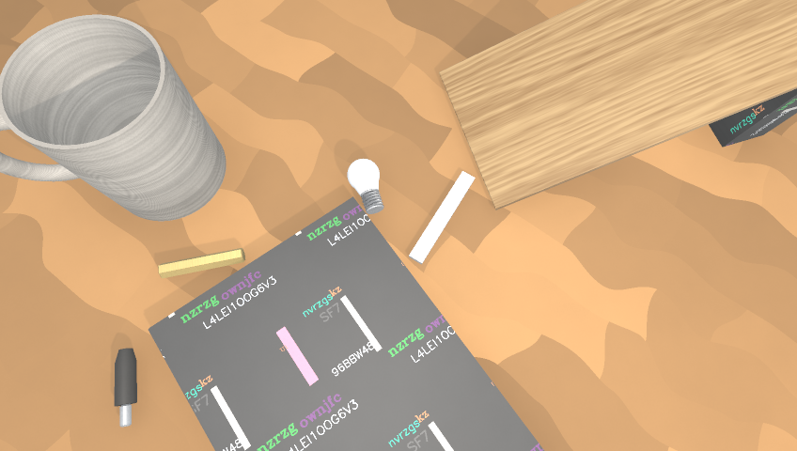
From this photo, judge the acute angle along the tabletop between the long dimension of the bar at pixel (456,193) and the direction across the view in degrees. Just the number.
58
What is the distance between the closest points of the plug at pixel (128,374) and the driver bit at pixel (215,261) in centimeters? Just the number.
4
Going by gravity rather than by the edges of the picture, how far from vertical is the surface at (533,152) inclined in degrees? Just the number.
69
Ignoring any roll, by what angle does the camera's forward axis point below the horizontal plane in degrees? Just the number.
70
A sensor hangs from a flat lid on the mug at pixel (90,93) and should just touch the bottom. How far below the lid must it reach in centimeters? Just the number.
9
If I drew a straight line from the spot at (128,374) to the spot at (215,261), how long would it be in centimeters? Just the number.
7
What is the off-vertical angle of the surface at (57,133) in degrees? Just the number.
0
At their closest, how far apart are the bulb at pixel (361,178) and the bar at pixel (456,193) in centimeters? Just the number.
3
